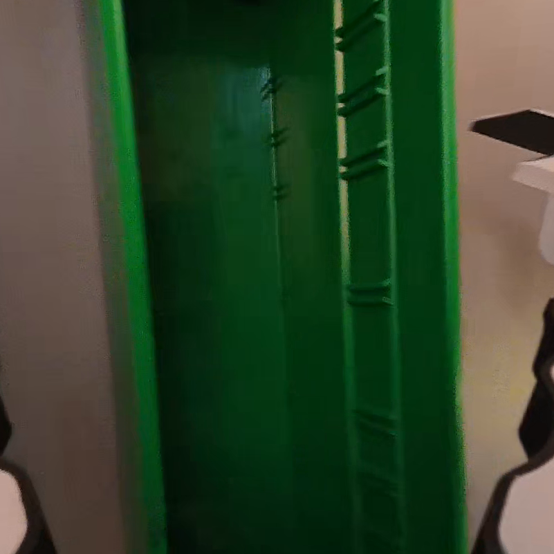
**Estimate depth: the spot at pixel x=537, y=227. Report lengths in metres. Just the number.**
0.332

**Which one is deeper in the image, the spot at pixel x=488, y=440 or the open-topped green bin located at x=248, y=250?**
spot at pixel x=488, y=440

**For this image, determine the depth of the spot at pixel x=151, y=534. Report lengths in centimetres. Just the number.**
13.0

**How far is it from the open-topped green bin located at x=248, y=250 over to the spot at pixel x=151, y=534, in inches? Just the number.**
5.6

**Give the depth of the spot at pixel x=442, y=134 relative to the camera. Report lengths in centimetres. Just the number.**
17.2

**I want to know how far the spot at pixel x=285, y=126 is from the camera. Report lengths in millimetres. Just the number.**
245

